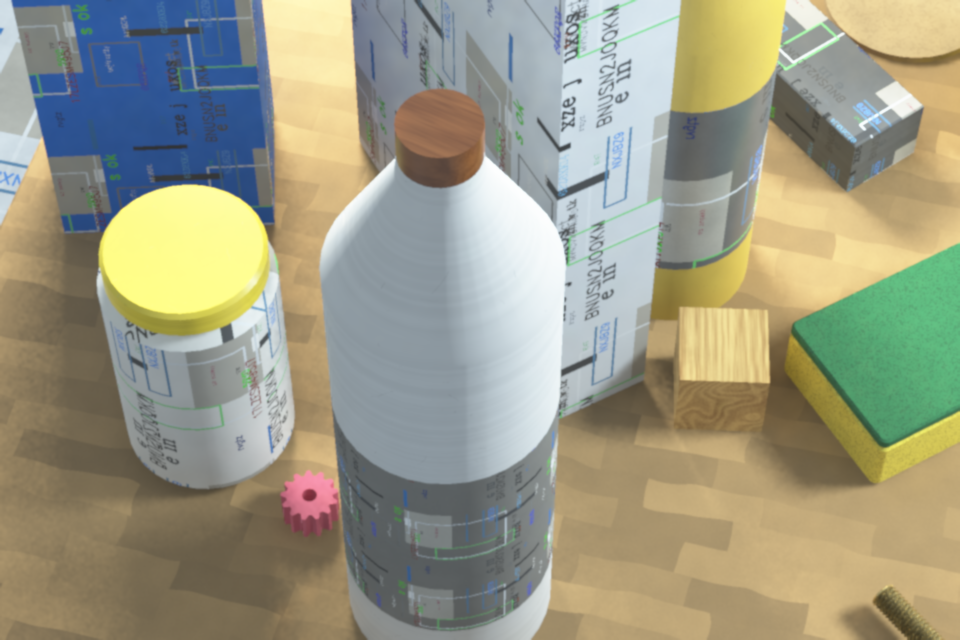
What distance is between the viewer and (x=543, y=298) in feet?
2.782

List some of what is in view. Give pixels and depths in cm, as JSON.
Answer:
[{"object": "gear", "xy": [310, 503], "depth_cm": 106.1}, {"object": "jar", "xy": [197, 335], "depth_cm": 98.8}]

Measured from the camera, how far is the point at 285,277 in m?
1.151

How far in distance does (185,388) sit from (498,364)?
209 mm

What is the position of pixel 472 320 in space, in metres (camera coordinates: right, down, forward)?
(-0.003, 0.000, 0.833)

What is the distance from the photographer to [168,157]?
1123 mm

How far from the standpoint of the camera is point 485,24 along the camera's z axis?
0.962 m

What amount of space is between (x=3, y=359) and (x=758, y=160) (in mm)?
360

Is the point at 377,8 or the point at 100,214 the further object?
the point at 100,214

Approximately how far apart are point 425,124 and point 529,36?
0.135 m

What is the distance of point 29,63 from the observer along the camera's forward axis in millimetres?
1065

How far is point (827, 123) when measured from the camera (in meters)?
1.162

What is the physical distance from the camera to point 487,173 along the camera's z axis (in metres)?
0.821

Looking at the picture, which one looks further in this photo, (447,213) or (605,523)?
(605,523)

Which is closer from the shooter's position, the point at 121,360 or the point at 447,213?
the point at 447,213

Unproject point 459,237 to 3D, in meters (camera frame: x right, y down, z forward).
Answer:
(-0.007, -0.028, 0.818)

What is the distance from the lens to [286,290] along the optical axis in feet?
3.761

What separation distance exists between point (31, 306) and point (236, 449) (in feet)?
0.491
